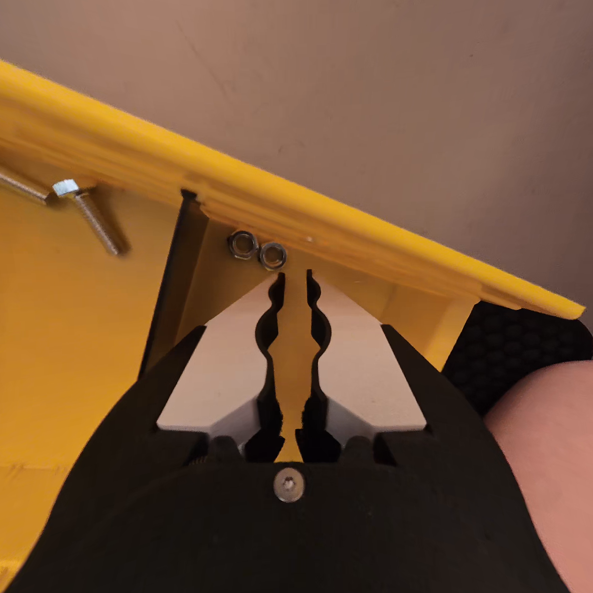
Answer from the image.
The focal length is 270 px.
camera depth of the spot at pixel column 329, row 302: 0.11 meters
depth difference (the spot at pixel column 451, row 343 farther than the spot at pixel column 348, row 424): 0.08 meters
the spot at pixel column 346, row 157 behind the spot at pixel column 231, row 221 (depth): 0.02 meters
the spot at pixel column 412, row 189 z-depth: 0.17 meters
point-to-point distance the spot at pixel column 412, row 189–the spot at pixel column 329, row 302: 0.12 meters
the spot at pixel column 531, row 460 depth value: 0.18 meters
